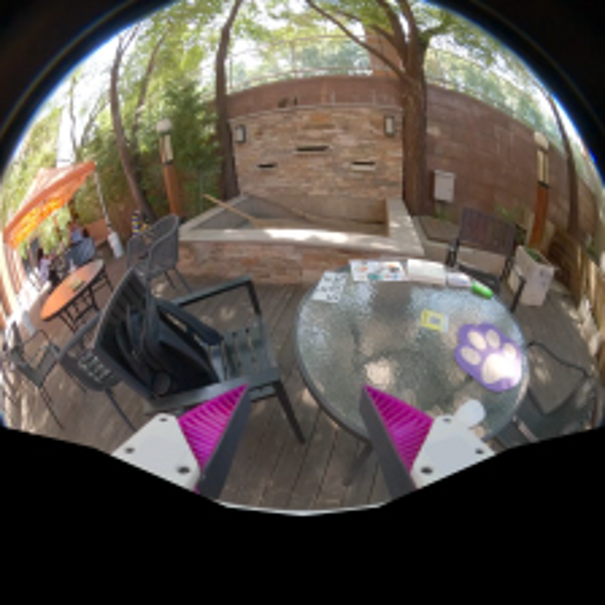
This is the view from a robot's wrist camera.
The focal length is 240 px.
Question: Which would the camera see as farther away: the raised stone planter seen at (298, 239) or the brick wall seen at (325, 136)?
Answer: The brick wall.

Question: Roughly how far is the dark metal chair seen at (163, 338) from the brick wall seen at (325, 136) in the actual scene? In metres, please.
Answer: 3.35 m.

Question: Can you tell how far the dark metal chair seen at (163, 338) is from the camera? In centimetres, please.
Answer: 61 cm.

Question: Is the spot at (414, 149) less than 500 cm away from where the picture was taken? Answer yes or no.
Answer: Yes.

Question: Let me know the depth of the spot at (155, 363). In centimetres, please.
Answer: 60 cm.

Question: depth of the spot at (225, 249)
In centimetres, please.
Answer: 215 cm.

